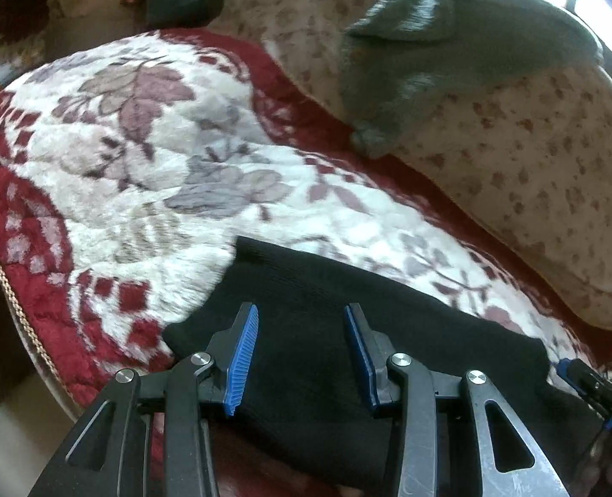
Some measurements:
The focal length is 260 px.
[request] Where in the image do you see a floral sofa cushion, and how far from the camera (in centimetres)?
[reply] (156, 149), 23.9 cm
[request] From this vantage point, how far off is the black pants @ (325, 320)? [centimetres]
[reply] It's 14.2 cm away.
[request] Between the spot at pixel (230, 351) and the grey garment @ (452, 53), what's closest to the camera?
[reply] Going with the spot at pixel (230, 351).
[request] Say the depth of the spot at pixel (121, 301). [centimetres]
[reply] I'd estimate 15.4 cm.
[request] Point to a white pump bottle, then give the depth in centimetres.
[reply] No white pump bottle in view, so I can't say.
